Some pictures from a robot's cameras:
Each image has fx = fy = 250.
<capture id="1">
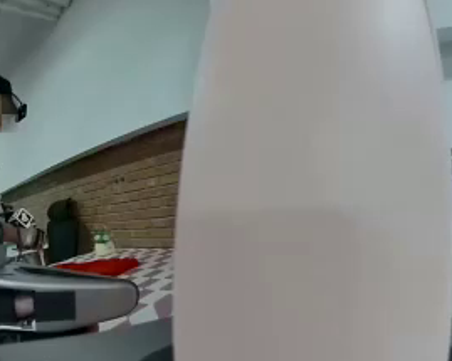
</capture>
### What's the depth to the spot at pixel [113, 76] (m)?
1.48 meters.

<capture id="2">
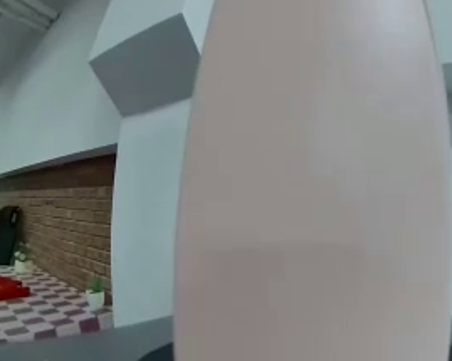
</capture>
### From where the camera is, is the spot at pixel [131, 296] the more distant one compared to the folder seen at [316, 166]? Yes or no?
Yes.

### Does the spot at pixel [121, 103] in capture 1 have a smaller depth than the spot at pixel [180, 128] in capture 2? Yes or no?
No.

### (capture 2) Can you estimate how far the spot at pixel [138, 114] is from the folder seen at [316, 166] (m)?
0.86 meters.

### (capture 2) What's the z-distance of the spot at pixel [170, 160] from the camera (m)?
0.71 meters.

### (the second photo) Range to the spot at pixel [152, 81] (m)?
0.72 meters.

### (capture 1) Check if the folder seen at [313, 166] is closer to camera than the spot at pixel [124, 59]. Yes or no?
Yes.

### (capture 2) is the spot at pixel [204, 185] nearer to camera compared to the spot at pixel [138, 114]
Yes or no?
Yes.

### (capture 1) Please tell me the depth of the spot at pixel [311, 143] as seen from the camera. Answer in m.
0.05 meters.

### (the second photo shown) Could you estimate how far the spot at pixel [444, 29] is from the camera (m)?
0.35 meters.

